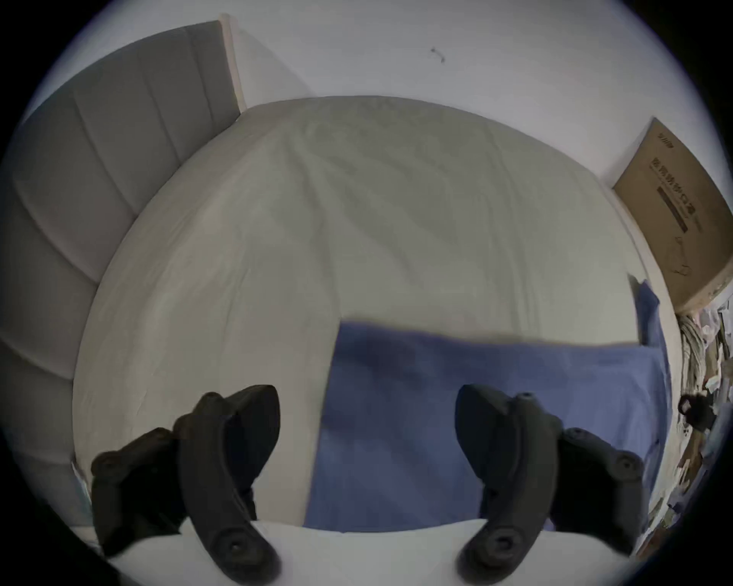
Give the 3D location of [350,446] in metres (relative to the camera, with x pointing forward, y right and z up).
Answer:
(0.114, -0.010, -0.096)

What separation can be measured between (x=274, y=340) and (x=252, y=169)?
25.2cm

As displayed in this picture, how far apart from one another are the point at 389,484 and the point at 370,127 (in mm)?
469

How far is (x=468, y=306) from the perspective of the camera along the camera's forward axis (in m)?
0.162

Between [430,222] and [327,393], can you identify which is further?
[430,222]

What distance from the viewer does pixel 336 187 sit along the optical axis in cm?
22.2

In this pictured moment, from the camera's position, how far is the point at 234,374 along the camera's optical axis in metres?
0.131

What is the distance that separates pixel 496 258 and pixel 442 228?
61 mm

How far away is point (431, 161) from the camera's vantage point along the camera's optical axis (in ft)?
0.857

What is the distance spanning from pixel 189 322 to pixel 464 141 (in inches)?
19.09

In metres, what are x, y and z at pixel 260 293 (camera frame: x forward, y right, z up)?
(0.161, -0.085, 0.000)

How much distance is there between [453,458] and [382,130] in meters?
0.442

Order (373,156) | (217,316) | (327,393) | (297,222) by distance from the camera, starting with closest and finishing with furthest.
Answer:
(327,393)
(217,316)
(297,222)
(373,156)

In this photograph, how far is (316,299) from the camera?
16.0 cm

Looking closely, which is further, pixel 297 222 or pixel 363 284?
pixel 297 222

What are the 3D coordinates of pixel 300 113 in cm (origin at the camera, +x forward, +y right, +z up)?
(36.4, -15.0, 40.8)

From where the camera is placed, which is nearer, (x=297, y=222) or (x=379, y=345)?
(x=379, y=345)

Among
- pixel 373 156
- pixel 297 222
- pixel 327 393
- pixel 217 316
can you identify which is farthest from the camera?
pixel 373 156

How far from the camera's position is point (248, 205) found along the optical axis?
0.209 meters

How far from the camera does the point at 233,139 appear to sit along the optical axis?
31.8cm

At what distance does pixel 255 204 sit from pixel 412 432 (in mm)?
260

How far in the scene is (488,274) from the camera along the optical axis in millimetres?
177

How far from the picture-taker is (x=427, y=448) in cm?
11.4
